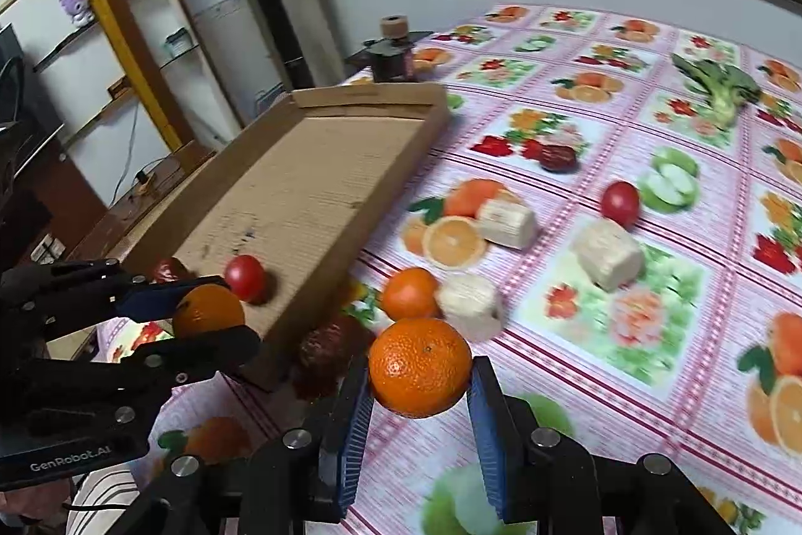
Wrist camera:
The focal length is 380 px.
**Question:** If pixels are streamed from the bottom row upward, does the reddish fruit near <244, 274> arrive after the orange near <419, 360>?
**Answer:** yes

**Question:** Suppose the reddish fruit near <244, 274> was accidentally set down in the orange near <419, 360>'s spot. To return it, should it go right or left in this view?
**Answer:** left

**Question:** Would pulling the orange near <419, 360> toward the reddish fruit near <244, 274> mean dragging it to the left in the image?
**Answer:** yes

